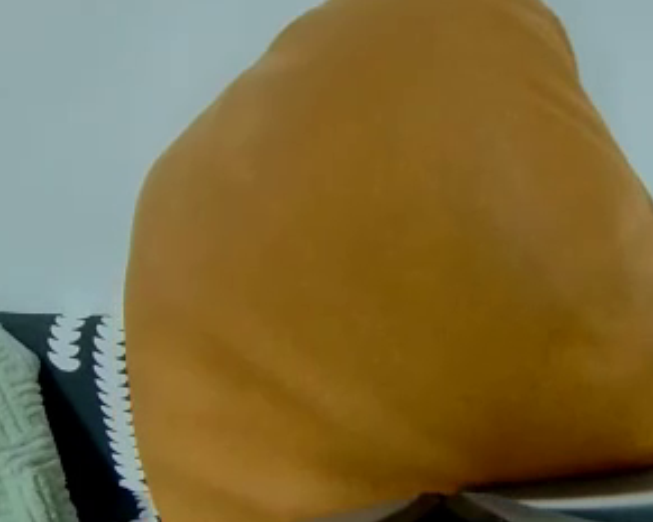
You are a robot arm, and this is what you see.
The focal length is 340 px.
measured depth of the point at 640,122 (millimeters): 468
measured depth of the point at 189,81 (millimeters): 379
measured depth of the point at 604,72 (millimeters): 429
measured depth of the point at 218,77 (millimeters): 383
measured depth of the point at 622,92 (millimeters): 444
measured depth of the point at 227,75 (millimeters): 383
